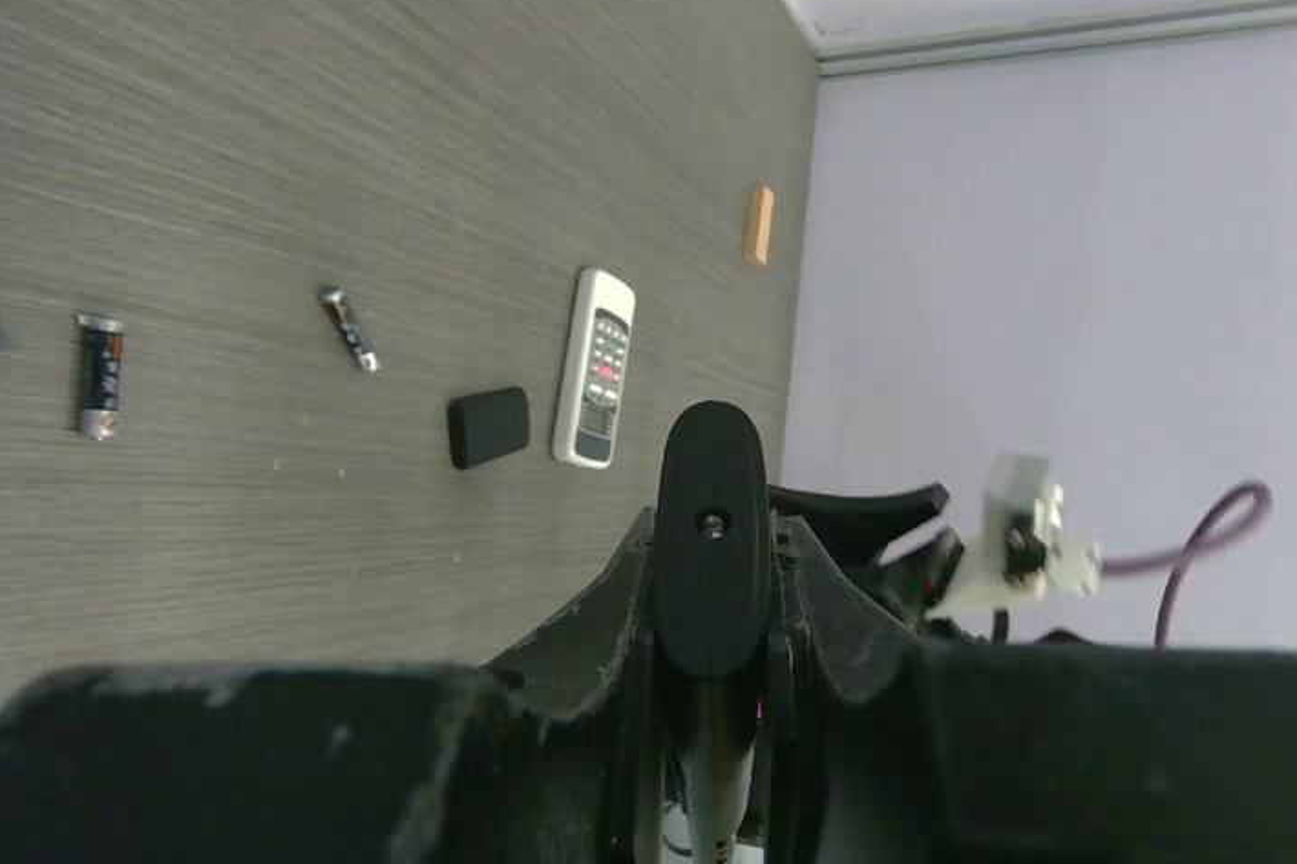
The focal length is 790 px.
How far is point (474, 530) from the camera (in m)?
0.462
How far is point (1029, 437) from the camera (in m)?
0.854
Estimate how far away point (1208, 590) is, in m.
0.776
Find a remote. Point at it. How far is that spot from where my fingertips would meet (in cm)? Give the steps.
Where the fingertips would meet: at (724, 525), depth ≈ 14.9 cm
Remote: at (603, 298), depth ≈ 54.2 cm
Forward = object depth − fingertip depth = 54.2 − 14.9 = 39.3 cm
Right of the fingertips ≈ -9.1 cm
Down from the fingertips ≈ -10.7 cm
Distance = √(forward² + right² + down²) = √(39.3² + (-9.1)² + (-10.7)²) = 41.7 cm
